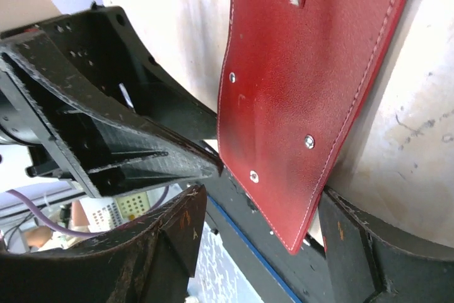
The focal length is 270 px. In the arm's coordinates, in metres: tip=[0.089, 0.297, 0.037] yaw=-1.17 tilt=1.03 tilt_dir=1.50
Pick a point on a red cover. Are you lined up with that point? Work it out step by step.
Red cover: at (305, 53)
Going straight down, the gripper lands at: (285, 181)
Offset right in the image ≈ 0.007 m
Offset up in the image ≈ 0.071 m
Image right, in the arm's axes = (cos(yaw), sin(yaw)) = (cos(-1.17), sin(-1.17)) = (0.390, -0.921)
Image up, in the arm's axes = (-sin(yaw), cos(yaw)) = (0.921, 0.390)
Move = offset right × image right + offset up × image up = 0.007 × (0.390, -0.921) + 0.071 × (0.921, 0.390) = (0.068, 0.021) m
New position = tip + move = (0.089, 0.297) + (0.068, 0.021) = (0.157, 0.318) m
Length of the move = √(0.068² + 0.021²) = 0.071 m
Lined up (within 0.02 m)? 0.071 ≥ 0.02, so no
